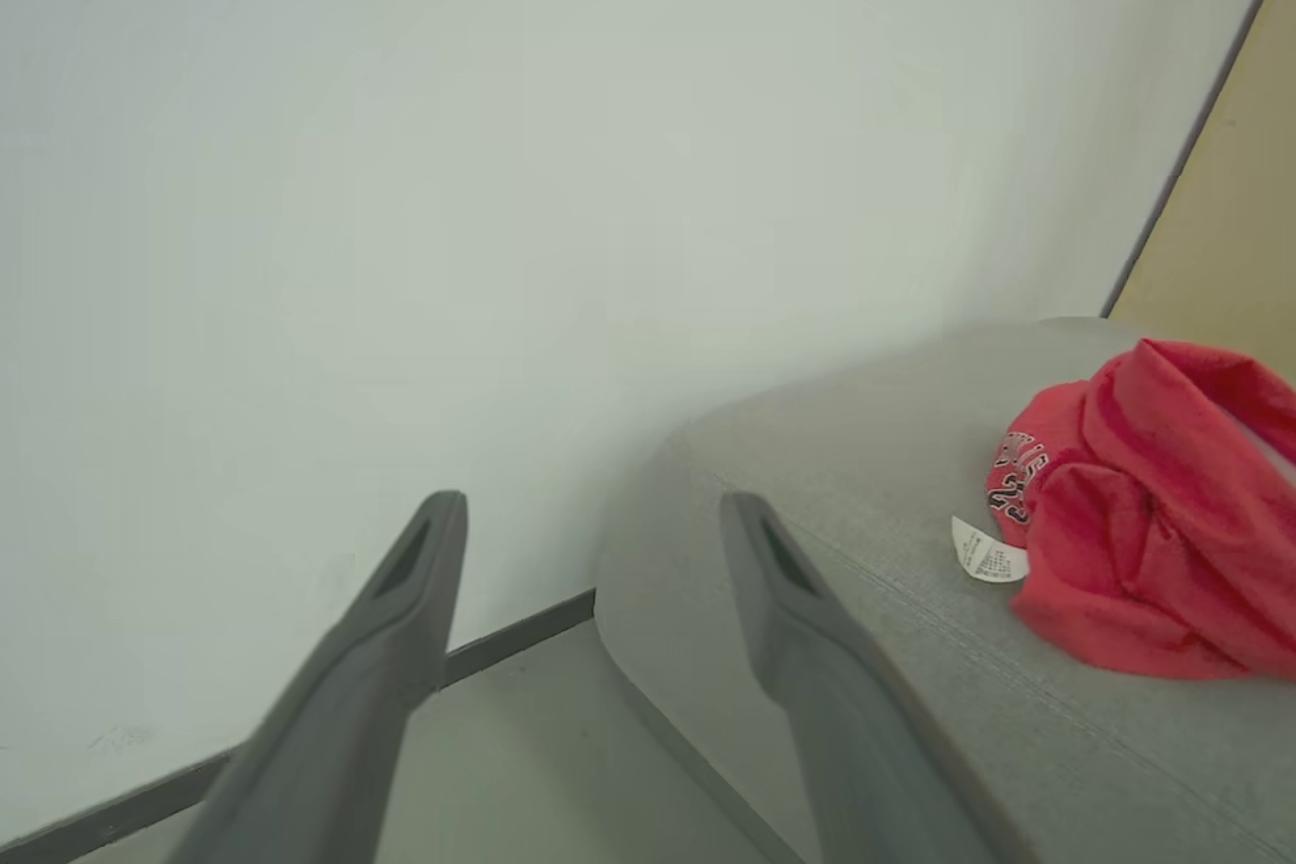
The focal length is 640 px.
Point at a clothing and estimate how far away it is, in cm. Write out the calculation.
Position in the image: (1183, 555)
Edges: (1195, 678), (1211, 348)
Apparent size = sqrt((1211 - 1195)**2 + (678 - 348)**2) = 330 px
True size ~ 17.0 cm
Depth = focal length * true size / apparent size = 640 * 17.0 / 330 = 33.0 cm
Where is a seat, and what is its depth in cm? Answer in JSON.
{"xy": [1077, 779], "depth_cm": 30.7}
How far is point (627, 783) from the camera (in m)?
0.594
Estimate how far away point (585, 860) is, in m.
0.530
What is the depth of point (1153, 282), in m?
1.269
